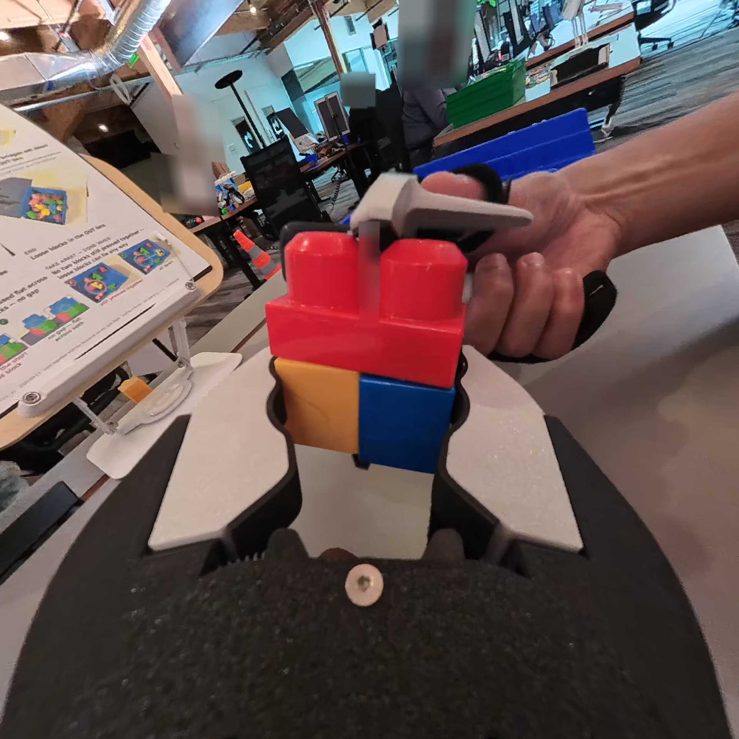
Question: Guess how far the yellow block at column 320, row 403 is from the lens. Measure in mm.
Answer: 111 mm.

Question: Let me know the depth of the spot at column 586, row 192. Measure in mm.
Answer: 177 mm.

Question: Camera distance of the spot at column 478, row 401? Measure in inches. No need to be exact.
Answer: 4 in.

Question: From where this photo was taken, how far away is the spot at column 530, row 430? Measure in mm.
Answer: 83 mm.

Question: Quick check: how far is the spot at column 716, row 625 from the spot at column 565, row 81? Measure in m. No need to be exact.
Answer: 1.74 m.

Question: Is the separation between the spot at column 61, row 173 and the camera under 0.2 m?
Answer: No.

